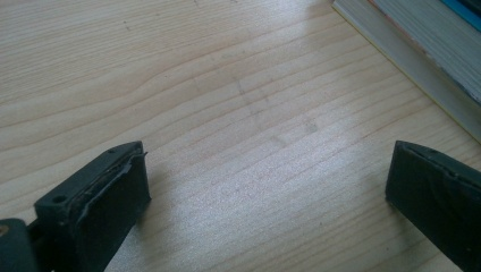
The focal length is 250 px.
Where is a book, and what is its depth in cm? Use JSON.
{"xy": [424, 37], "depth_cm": 10.4}
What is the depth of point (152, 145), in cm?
10.7
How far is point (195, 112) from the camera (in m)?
0.114
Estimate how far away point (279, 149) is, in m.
0.106
